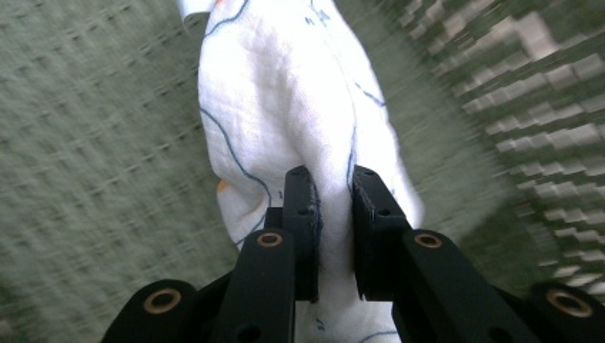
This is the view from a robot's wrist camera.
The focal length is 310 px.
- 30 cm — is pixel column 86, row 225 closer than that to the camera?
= Yep.
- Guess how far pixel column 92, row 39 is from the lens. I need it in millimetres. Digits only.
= 164
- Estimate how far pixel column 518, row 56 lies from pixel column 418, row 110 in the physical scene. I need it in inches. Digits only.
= 2
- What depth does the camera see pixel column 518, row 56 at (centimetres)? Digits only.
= 13
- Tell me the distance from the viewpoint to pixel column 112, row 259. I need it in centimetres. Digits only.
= 16
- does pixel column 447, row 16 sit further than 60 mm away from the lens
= Yep.
